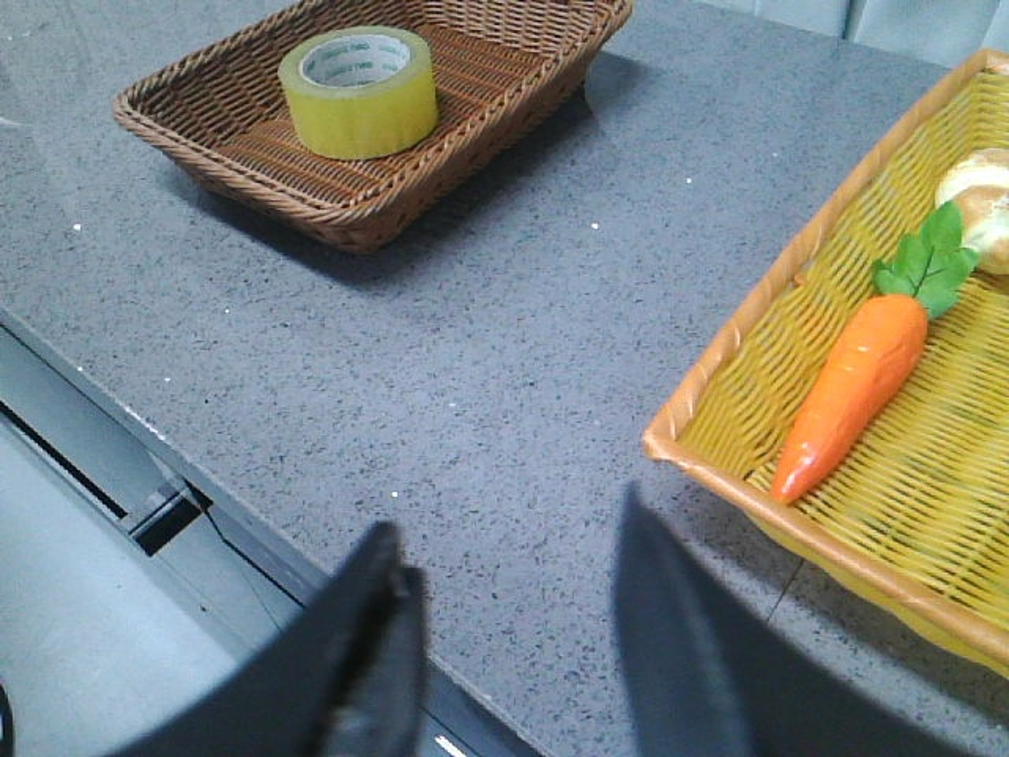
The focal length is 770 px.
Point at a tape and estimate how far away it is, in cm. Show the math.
Location: (358, 90)
Endpoints: (289, 108), (432, 76)
Size in the image = sqrt((432 - 289)^2 + (108 - 76)^2) = 147 px
Real size: about 10.5 cm
Distance = focal length * real size / size in the image = 770 * 10.5 / 147 = 55.0 cm
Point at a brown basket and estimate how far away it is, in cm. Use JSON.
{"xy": [510, 59], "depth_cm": 66.8}
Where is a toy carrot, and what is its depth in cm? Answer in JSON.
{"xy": [877, 350], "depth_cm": 38.7}
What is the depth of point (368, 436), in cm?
41.9
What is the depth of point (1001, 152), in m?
0.458
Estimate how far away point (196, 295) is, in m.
0.502
